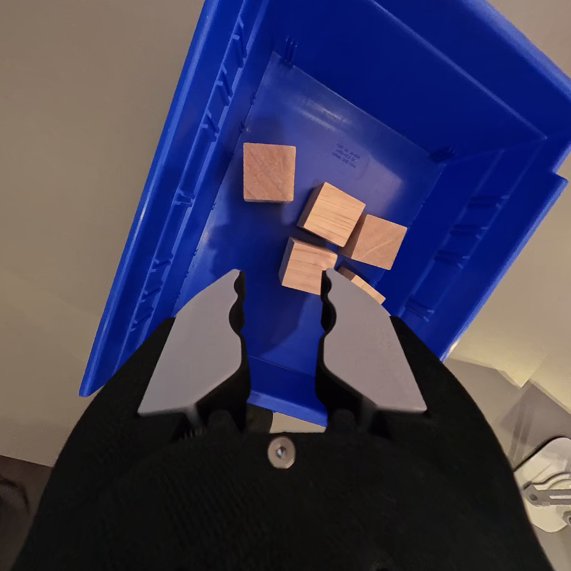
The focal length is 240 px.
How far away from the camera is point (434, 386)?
0.222ft

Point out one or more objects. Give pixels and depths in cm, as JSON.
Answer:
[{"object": "uppermost wooden cube", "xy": [268, 173], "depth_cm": 18.0}, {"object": "blue bin", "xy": [346, 156], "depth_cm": 21.8}]

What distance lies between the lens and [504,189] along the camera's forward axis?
0.557ft

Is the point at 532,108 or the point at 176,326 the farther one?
the point at 532,108

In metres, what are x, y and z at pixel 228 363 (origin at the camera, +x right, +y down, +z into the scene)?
(-0.018, 0.024, 0.075)

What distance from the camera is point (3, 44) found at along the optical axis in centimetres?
17.4

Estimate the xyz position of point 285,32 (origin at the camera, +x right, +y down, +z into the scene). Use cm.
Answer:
(0.0, -17.7, 16.8)

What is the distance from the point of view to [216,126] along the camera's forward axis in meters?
0.150

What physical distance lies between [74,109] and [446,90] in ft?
0.897

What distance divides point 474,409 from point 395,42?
0.193 meters

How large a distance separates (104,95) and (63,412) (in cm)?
31.4

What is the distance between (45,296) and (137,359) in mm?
235

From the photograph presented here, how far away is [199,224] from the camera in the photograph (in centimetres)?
20.4

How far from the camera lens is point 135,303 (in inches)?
6.14

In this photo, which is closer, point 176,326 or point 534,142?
point 176,326

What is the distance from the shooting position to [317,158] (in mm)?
216

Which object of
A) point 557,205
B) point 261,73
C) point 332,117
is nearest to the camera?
point 261,73

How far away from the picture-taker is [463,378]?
310 mm
